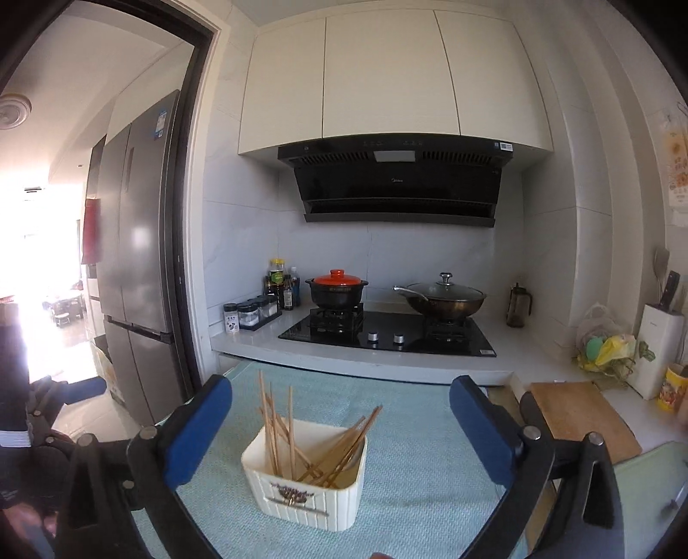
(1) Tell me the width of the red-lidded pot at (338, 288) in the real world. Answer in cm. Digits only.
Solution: 20.1
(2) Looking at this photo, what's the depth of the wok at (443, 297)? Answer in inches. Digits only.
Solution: 32.6
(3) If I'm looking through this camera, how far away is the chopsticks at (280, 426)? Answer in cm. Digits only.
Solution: 37.9
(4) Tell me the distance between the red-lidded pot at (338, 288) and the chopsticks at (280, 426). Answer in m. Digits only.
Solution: 0.651
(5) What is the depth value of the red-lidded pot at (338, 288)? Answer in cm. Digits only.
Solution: 97.8
